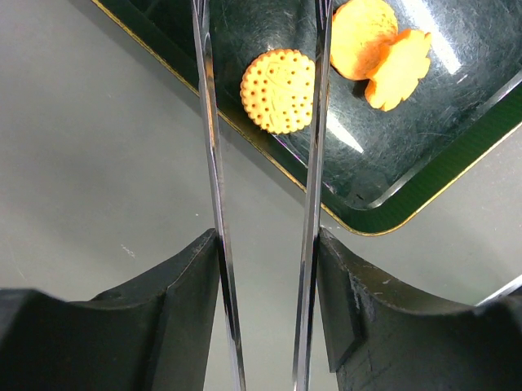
**Question:** Is the gap between the fingertips and the scalloped orange flower cookie at (x=404, y=63) smaller than 0.049 m?
[A] Yes
[B] No
**Answer:** B

